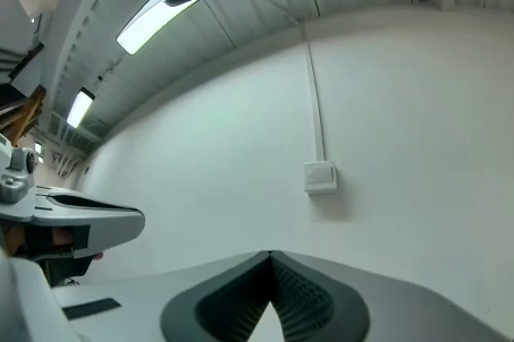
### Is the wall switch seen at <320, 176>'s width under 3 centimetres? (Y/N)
N

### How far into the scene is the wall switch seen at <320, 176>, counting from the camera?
about 42.3 centimetres

